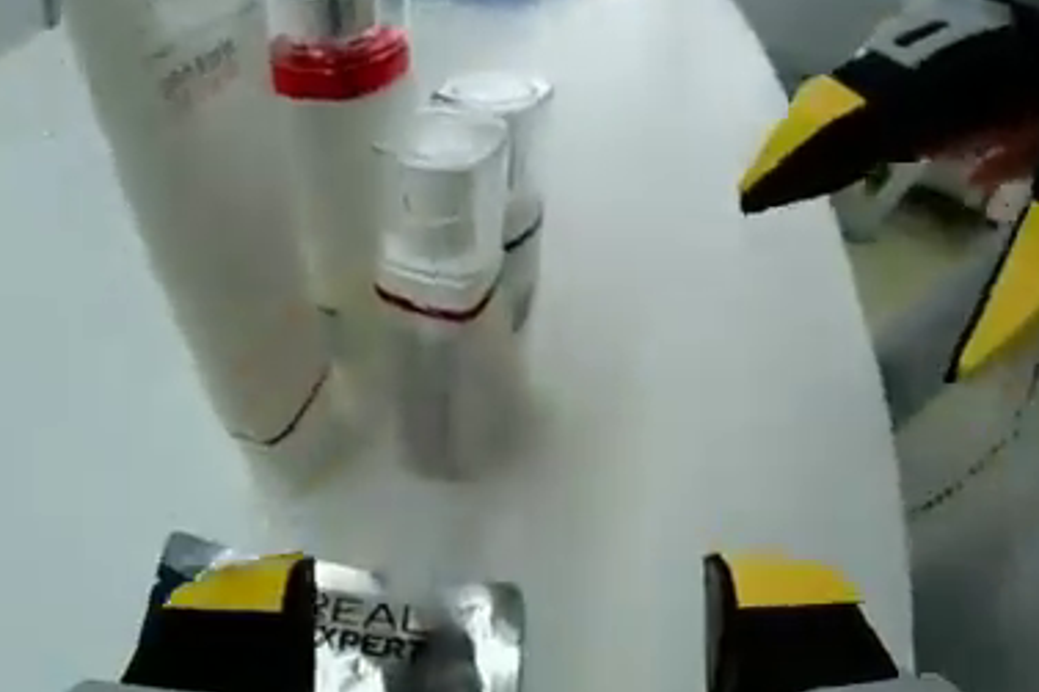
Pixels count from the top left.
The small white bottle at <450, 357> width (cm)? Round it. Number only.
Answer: 3
